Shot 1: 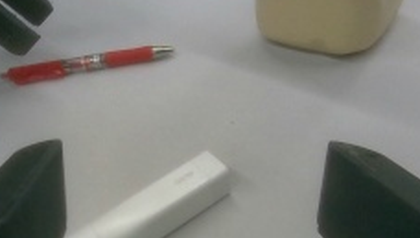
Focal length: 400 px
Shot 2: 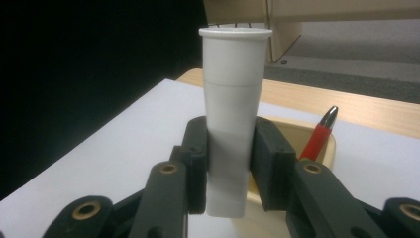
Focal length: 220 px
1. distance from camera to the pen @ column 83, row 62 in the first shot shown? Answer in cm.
Roughly 31.6 cm.
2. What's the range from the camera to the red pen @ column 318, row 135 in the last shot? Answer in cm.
Roughly 16.4 cm.
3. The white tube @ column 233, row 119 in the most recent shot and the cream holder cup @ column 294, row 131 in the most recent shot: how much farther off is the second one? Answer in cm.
Roughly 11.1 cm.
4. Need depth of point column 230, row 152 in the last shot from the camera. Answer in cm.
Roughly 8.8 cm.
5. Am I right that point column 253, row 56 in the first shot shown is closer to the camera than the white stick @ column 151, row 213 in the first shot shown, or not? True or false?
False.
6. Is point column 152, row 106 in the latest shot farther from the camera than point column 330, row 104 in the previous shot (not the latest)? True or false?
True.
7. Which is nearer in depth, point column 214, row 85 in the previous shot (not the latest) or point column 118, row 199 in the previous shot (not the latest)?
Point column 118, row 199 in the previous shot (not the latest).
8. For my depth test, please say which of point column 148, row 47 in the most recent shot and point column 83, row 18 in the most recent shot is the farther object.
Point column 148, row 47 in the most recent shot.
